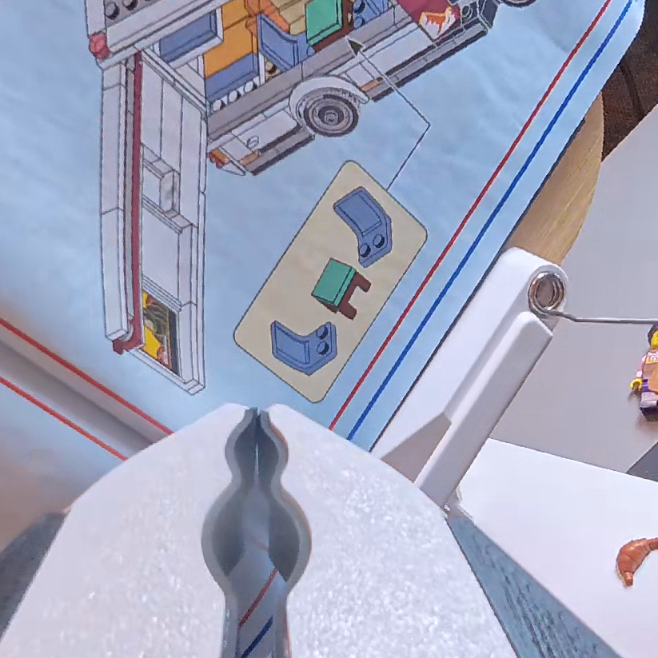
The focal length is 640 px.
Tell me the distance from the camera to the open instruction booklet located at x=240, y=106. 14.8 centimetres.
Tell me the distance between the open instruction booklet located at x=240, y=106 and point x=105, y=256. 4.5 centimetres.
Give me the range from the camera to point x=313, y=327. 15.5 centimetres.
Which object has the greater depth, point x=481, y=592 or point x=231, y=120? Point x=231, y=120.
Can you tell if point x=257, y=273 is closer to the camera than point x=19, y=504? No.
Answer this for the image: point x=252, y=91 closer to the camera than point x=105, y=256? No.
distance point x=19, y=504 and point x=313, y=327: 7.6 centimetres.
